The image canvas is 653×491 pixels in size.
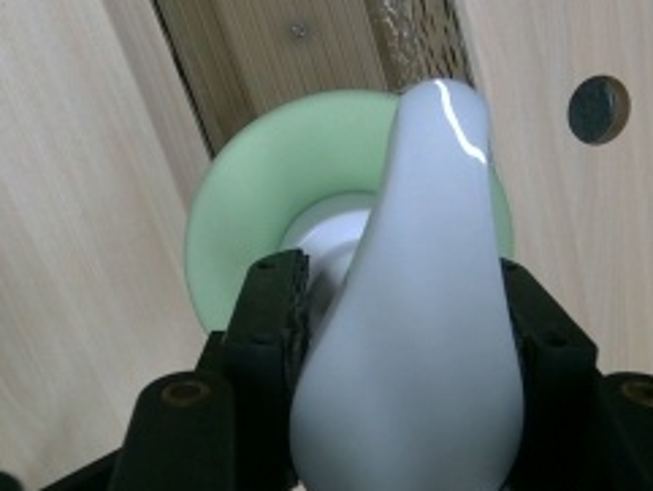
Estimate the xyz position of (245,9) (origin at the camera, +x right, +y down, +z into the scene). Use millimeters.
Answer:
(-51, -150, 378)

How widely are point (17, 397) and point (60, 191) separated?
0.508 ft

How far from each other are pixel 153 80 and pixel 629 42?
333 millimetres

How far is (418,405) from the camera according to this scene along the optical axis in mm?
78

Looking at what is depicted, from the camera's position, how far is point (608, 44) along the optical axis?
41.8 cm

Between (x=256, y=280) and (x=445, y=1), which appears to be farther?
(x=445, y=1)

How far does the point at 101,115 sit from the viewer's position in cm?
38.3

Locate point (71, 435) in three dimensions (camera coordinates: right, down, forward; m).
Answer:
(-0.189, 0.141, 0.433)

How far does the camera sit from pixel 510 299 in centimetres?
9.2

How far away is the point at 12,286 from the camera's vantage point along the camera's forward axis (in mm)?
401

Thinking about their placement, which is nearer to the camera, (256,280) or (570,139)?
(256,280)

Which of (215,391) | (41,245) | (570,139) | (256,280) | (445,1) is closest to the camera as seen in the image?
(215,391)

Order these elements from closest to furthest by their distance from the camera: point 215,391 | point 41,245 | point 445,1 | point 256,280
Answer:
point 215,391 → point 256,280 → point 445,1 → point 41,245

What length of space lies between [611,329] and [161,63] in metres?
0.395

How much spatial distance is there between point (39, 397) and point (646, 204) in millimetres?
476

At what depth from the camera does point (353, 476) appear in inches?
3.18

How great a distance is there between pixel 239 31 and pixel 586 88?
25.1 centimetres

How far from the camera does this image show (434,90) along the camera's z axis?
7.6 centimetres

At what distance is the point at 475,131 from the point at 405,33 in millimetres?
346

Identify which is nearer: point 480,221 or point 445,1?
point 480,221

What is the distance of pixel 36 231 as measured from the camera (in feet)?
1.295

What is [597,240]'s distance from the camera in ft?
1.485

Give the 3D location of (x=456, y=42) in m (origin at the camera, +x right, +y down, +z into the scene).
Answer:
(0.073, -0.113, 0.330)
